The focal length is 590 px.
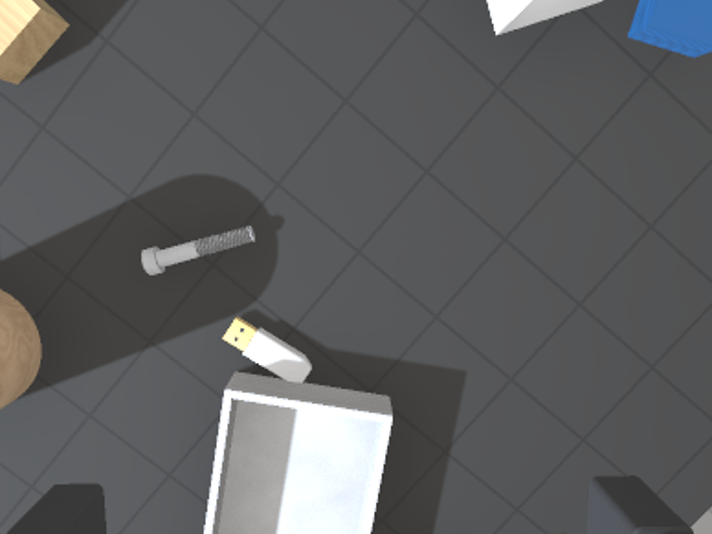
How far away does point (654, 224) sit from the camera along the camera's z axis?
0.282 metres

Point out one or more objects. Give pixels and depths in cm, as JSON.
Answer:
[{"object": "plug", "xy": [268, 351], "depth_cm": 28.0}, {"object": "block", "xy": [685, 8], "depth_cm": 24.9}, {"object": "tray", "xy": [290, 503], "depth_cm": 29.7}, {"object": "bolt", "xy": [193, 250], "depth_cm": 27.0}]

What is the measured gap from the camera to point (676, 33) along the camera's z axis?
0.822 feet

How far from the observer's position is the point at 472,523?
0.303 meters

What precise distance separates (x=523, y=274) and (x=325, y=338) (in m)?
0.101

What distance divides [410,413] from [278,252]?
0.104 m

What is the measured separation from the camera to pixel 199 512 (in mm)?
300

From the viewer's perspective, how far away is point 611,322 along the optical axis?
0.288 meters

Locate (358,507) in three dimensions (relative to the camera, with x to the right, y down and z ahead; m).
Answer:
(0.001, 0.122, 0.297)

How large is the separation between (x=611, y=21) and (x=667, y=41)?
0.083 ft

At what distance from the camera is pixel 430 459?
29.7 cm

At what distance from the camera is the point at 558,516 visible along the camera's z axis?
0.303 m

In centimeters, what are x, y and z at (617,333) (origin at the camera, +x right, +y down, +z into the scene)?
(12.8, 3.2, 28.9)

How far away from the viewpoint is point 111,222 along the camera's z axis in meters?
0.278

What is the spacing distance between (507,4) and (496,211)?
9.0 centimetres
